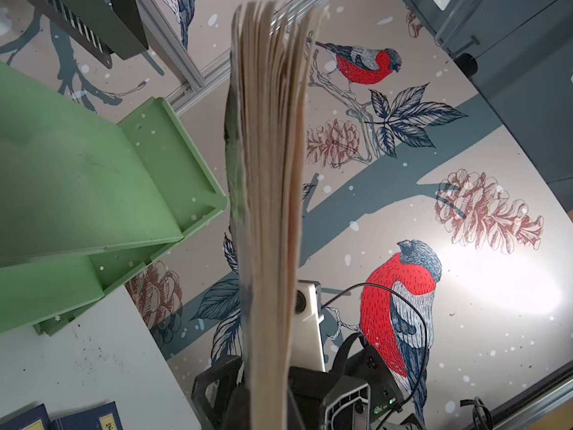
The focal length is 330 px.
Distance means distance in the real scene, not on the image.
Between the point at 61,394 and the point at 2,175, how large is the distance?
406mm

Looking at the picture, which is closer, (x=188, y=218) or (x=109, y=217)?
(x=109, y=217)

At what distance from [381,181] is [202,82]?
1.638 feet

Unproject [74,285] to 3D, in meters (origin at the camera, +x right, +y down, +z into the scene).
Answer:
(-0.297, 0.093, 0.447)

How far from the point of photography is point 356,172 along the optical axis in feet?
2.67

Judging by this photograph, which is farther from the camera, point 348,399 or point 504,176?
point 504,176

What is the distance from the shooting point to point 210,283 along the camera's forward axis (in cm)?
83.6

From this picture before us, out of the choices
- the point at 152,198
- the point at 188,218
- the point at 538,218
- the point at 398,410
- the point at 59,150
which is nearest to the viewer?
the point at 59,150

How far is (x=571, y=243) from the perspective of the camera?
787 mm

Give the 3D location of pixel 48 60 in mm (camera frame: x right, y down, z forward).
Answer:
(-416, -253, 547)

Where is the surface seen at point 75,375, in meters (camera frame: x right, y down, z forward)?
(-0.344, 0.243, 0.521)

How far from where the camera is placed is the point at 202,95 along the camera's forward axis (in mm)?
859

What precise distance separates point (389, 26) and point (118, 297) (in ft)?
2.89

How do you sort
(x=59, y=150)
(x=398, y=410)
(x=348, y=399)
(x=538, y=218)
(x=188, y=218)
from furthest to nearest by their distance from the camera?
(x=538, y=218) → (x=188, y=218) → (x=398, y=410) → (x=59, y=150) → (x=348, y=399)

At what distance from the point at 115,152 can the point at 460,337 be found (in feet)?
2.63

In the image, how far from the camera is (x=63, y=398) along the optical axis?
48.1cm

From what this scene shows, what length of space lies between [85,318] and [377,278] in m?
0.63

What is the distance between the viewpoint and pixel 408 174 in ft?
2.64

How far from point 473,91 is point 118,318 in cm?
92.4

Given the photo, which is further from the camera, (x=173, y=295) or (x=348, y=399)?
(x=173, y=295)

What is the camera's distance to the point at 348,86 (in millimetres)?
830

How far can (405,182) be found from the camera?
0.81 metres

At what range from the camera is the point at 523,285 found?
2.612ft
